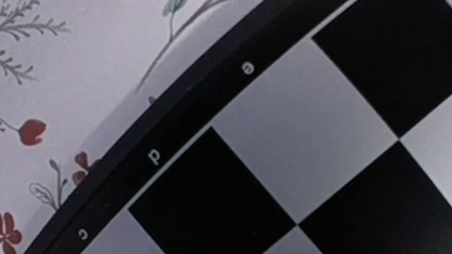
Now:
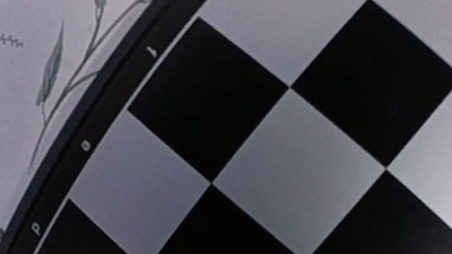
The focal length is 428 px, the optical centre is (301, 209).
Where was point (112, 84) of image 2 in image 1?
[294, 6]
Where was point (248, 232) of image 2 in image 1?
[427, 198]
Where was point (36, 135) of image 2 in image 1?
[156, 49]
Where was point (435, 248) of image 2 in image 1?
out of view
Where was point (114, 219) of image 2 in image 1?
[269, 160]
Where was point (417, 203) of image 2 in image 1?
out of view
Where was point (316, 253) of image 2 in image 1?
out of view
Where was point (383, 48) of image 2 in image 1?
out of view
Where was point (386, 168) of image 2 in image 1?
out of view
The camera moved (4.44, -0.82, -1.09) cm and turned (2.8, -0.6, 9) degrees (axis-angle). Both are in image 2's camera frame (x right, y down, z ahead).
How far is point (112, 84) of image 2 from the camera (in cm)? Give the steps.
Match in image 1: (294, 6)
Lens distortion: too large to triangulate
Depth by eye ≈ 10.6 cm
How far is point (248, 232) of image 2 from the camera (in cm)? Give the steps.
Match in image 1: (427, 198)
Lens distortion: small
With the camera's turn undone = (427, 198) rotated by (-2.8, 0.6, -9) degrees = (430, 199)
Shift in x = 430 − 248 = 182 px
Pixels from centre = 430 − 301 = 129 px
Depth = (focal length × move right − pixels from centre × move ahead) ÷ shift = (428 × 4.44 − 129 × (-1.09)) ÷ 182 = (1900.32 − (-140.61)) ÷ 182 = 2040.93 ÷ 182 = 11.2 cm
